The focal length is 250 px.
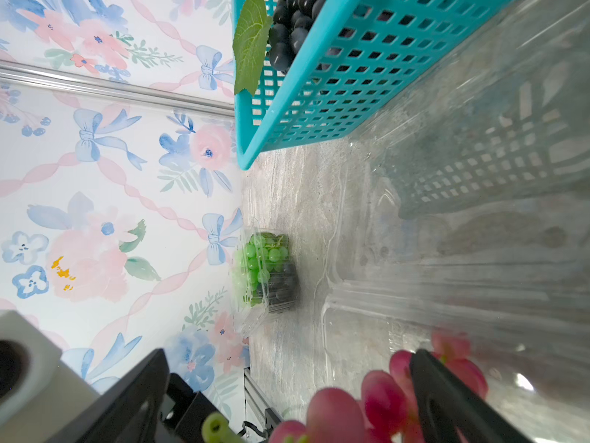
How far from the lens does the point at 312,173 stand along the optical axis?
1.223ft

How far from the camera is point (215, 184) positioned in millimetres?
766

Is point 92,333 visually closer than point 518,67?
No

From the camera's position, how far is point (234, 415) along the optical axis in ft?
2.299

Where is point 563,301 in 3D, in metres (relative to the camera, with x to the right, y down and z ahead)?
(0.135, 0.037, 0.122)

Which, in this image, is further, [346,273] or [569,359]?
[346,273]

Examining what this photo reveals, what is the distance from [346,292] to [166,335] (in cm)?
57.9

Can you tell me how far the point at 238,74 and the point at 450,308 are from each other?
0.265m

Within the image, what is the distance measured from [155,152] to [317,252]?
59.4 centimetres

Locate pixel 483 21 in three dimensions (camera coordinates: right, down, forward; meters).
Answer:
(0.118, -0.116, 0.152)

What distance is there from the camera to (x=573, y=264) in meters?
0.119

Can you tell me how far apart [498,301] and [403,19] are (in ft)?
0.533

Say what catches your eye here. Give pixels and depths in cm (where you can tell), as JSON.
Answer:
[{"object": "packed container", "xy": [264, 268], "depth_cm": 39.4}, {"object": "red berries", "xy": [340, 414]}]

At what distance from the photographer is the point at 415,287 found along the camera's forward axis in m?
0.203

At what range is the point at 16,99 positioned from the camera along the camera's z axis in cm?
59.4

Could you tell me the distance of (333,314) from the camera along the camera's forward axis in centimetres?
31.7

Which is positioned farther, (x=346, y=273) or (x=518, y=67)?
(x=346, y=273)

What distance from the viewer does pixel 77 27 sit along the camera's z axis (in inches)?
21.34
